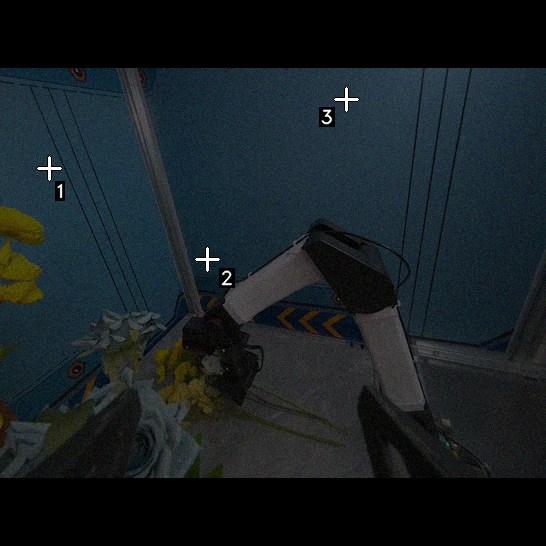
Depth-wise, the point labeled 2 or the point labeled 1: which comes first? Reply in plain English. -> The point labeled 1 is the nearer one.
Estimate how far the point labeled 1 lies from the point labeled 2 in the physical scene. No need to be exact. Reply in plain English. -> The distance is about 50 cm.
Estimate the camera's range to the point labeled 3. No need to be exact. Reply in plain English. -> Somewhere near 52 cm.
